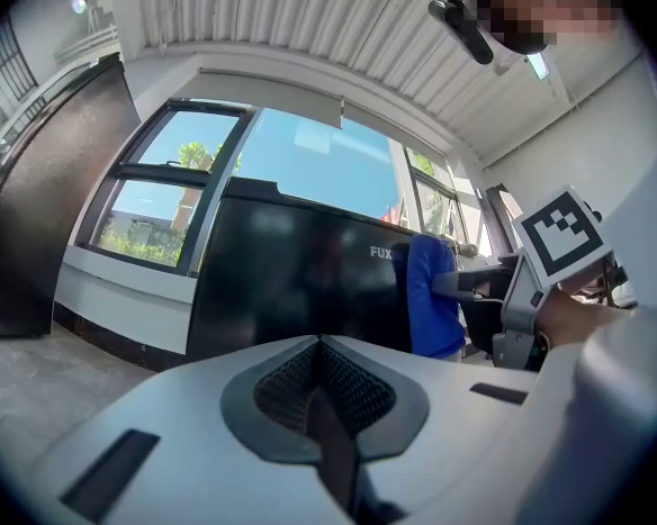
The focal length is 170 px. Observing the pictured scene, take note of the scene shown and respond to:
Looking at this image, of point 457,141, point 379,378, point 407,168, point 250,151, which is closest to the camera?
point 379,378

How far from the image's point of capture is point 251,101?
1071 mm

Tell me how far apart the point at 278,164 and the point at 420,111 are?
80.50 inches

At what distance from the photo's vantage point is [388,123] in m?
1.740

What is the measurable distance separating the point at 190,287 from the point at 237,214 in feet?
1.849

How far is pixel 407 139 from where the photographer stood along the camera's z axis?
178.6 centimetres

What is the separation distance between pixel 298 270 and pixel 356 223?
93mm

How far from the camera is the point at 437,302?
0.650 feet

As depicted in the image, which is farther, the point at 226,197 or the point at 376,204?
the point at 376,204

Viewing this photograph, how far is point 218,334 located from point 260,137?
180.8 centimetres

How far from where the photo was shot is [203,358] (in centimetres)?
12.4

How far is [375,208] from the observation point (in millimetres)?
1669

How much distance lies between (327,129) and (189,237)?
192.0 cm

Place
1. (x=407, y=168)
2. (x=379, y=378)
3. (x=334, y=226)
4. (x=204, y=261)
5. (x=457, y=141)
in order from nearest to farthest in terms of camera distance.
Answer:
(x=379, y=378)
(x=204, y=261)
(x=334, y=226)
(x=407, y=168)
(x=457, y=141)

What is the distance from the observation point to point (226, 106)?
1032 mm

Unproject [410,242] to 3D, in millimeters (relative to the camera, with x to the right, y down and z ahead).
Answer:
(119, -28, 235)

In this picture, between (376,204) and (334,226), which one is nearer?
(334,226)

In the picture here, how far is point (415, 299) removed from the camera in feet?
0.666

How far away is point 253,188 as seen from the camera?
174 mm

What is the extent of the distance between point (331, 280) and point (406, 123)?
8.690ft

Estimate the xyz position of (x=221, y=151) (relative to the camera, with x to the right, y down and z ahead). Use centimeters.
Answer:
(-76.3, -79.6, 94.1)

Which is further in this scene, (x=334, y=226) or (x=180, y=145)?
(x=180, y=145)

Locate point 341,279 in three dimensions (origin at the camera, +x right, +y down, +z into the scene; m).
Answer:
(0.014, 0.018, 0.185)
